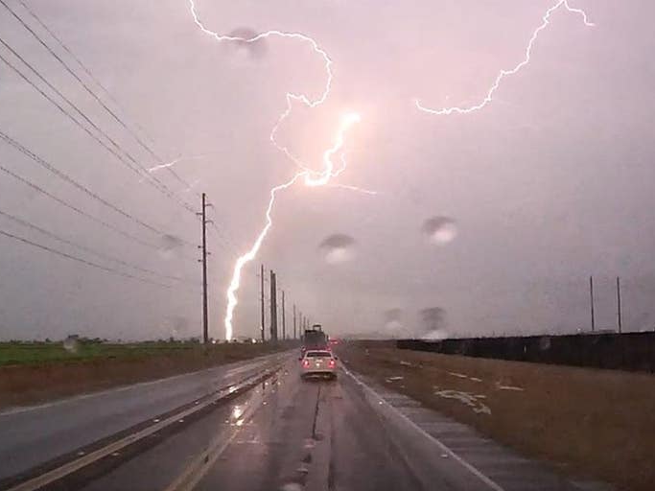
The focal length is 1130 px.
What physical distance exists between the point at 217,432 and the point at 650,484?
11903 mm

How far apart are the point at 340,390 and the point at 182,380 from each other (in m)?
17.6

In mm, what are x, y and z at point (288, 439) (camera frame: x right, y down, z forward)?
(-834, 4115, 23872)

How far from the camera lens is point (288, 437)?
24.3m

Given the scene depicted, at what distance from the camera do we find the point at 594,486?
52.3ft

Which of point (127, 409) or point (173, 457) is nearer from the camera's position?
point (173, 457)

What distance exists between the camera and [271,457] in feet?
65.6

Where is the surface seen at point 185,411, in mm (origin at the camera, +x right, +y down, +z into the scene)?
(-4225, 4952, 33515)

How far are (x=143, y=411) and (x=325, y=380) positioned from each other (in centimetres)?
2510

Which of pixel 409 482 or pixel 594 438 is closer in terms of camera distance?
pixel 409 482

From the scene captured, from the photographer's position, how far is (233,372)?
75039 mm

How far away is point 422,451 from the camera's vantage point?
68.7 ft

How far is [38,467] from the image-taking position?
18.2 meters

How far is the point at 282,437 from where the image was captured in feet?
79.8

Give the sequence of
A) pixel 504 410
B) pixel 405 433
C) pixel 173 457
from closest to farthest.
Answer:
pixel 173 457 < pixel 405 433 < pixel 504 410

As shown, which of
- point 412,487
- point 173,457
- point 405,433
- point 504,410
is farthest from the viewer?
point 504,410

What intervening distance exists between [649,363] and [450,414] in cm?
2936

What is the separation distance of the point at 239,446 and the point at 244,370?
187 ft

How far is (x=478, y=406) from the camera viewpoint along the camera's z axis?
34.2m

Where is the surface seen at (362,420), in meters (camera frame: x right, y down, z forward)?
(0.94, 4.62, 29.74)

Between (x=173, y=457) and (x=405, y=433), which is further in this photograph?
(x=405, y=433)

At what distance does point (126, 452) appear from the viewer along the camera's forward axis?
68.6 ft

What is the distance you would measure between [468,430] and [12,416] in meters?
13.4
